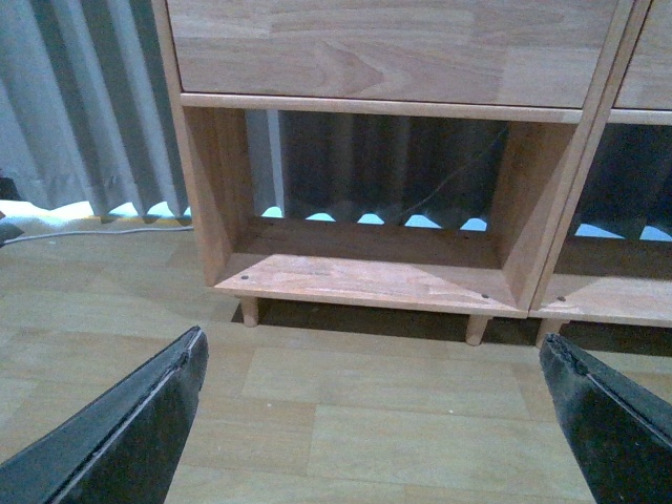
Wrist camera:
Of the wooden floor at (347, 421) and the point at (501, 21), which is a longer way from the camera?
Options: the point at (501, 21) | the wooden floor at (347, 421)
Answer: the wooden floor at (347, 421)
Camera-to-point at (333, 214) range?
Options: 0.459 m | 0.955 m
Answer: 0.955 m
Q: distance between the wooden floor at (347, 421) and the point at (501, 21)?
Options: 0.304 m | 0.615 m | 0.432 m | 0.214 m
Answer: 0.615 m
